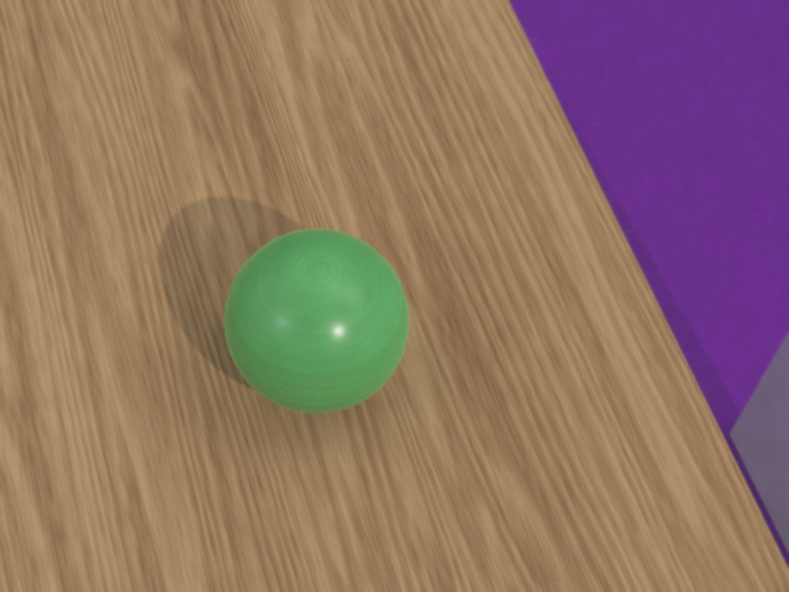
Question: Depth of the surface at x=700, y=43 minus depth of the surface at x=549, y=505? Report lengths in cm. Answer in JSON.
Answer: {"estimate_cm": 108.4}

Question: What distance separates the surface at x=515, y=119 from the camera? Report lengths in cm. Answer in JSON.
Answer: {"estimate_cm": 52.1}

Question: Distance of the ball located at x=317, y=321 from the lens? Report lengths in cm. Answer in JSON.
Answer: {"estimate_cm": 40.7}

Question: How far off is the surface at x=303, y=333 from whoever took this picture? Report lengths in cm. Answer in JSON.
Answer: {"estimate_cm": 40.7}

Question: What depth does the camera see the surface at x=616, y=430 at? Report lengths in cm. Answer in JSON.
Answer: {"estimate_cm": 45.4}

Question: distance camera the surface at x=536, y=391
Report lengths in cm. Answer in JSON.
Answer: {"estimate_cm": 46.0}

